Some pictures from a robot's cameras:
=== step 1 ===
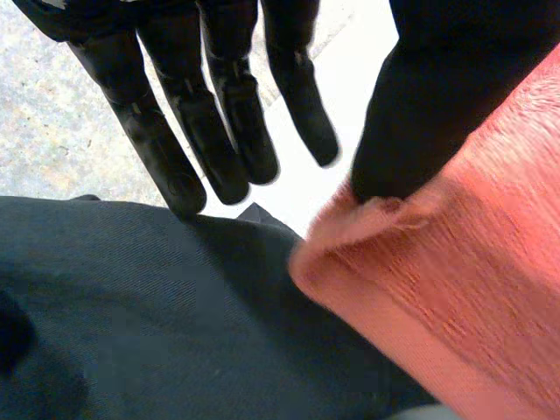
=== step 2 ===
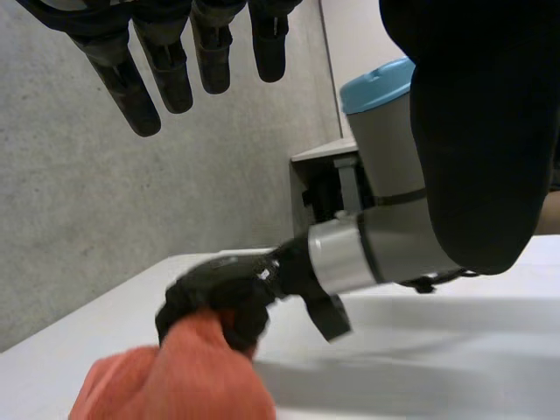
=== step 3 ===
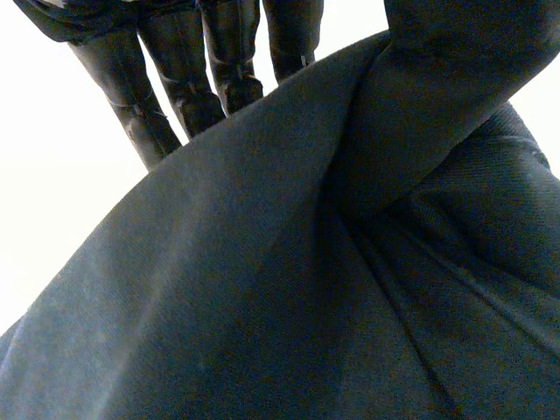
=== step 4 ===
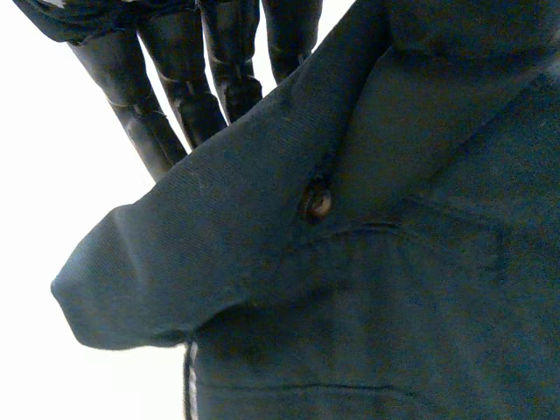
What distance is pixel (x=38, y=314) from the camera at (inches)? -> About 19.3 inches from the camera.
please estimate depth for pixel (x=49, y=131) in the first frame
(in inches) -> Roughly 18.0 inches from the viewpoint.
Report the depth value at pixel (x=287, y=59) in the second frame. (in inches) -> 74.0 inches or so.
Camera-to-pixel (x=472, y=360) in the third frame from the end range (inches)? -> About 13.7 inches from the camera.
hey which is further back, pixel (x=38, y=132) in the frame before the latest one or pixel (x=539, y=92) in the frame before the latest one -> pixel (x=539, y=92) in the frame before the latest one
